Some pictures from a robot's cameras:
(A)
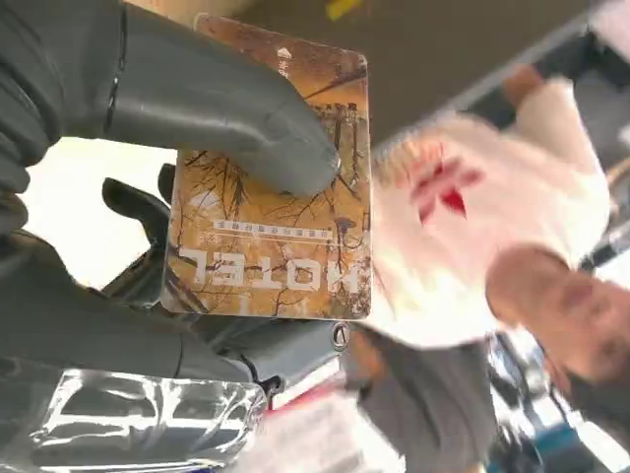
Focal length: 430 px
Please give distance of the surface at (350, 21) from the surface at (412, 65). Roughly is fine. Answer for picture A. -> Approximately 74 millimetres.
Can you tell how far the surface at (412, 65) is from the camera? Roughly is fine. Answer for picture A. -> Approximately 231 millimetres.
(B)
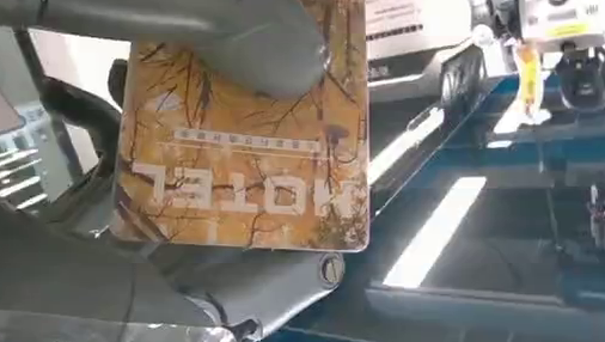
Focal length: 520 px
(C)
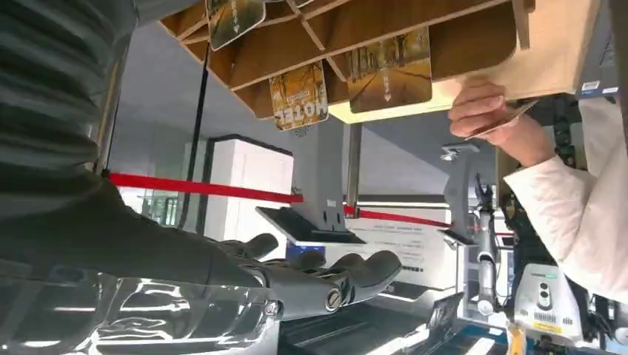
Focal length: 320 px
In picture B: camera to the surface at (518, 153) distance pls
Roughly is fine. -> Approximately 3763 millimetres.
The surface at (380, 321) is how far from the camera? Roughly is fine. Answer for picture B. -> Approximately 2694 millimetres.
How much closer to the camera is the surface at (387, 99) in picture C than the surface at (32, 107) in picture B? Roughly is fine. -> 3197 millimetres.
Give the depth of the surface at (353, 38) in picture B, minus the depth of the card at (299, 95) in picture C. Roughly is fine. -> -103 millimetres.
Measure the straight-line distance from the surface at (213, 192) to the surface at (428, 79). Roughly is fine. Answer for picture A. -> Approximately 155 millimetres.
